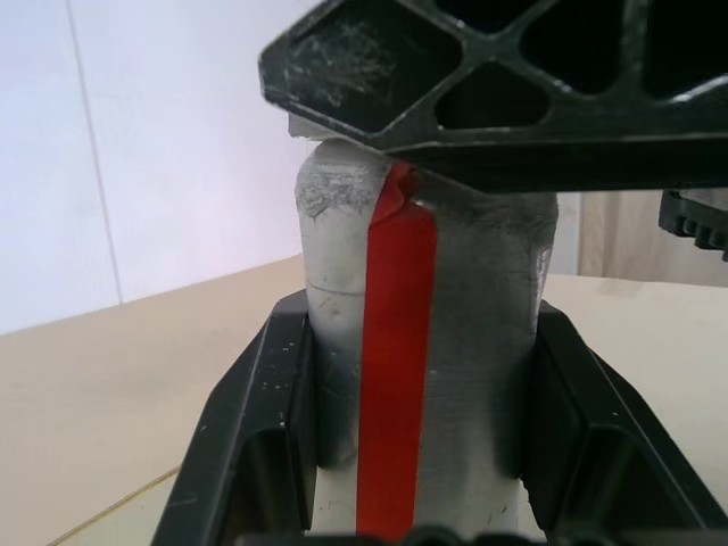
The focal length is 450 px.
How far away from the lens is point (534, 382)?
0.239 ft

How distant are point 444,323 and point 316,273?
0.067 feet

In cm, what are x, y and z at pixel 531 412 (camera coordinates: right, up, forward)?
(2.7, -2.3, 7.3)

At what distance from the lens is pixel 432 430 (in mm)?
70

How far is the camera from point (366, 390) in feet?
0.225

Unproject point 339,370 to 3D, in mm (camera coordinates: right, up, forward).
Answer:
(-4, -15, 70)

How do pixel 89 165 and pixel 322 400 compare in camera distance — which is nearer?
pixel 322 400

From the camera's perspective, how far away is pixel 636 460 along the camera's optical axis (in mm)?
59

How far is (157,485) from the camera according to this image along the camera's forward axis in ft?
0.837

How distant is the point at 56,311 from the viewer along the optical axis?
53.4cm

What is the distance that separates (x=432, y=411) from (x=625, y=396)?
0.090 feet

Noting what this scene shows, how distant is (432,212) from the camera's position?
0.198ft

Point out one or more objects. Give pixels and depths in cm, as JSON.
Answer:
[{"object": "jar", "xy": [421, 342], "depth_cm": 6.6}]

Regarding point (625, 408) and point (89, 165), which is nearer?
point (625, 408)

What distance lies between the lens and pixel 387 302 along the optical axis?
0.065 meters

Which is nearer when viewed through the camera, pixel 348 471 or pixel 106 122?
pixel 348 471
